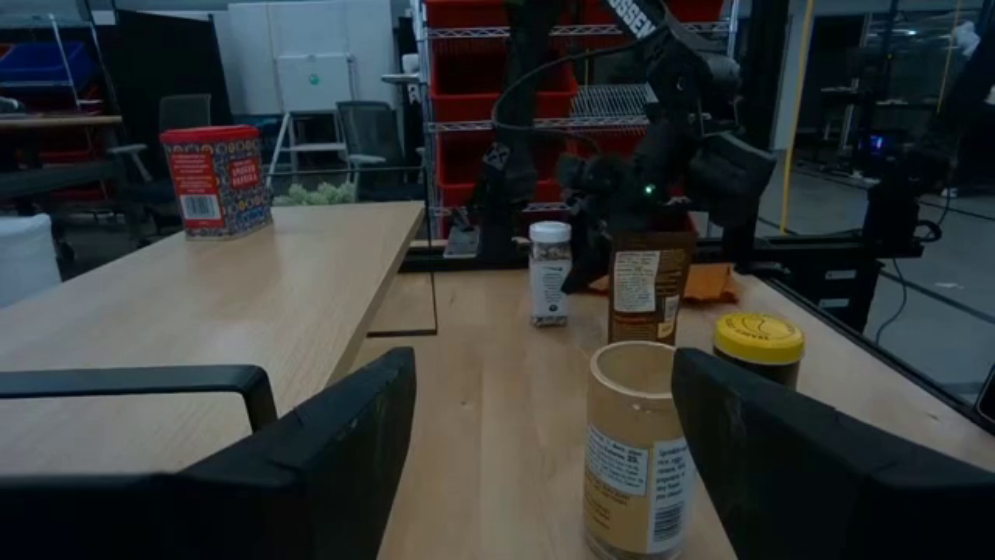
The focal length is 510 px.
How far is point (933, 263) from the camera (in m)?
2.927
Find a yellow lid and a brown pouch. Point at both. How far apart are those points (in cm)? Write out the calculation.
Yellow lid: at (757, 336), depth ≈ 29.3 cm
Brown pouch: at (650, 255), depth ≈ 45.8 cm
Gap across the image ≈ 5.8 cm
Depth gap = 45.8 - 29.3 = 16.5 cm
Straight-line distance = sqrt(gap across the image^2 + depth gap^2) = sqrt(5.8^2 + 16.5^2) = 17.5 cm
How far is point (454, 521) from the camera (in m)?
0.307
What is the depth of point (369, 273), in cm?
30.3
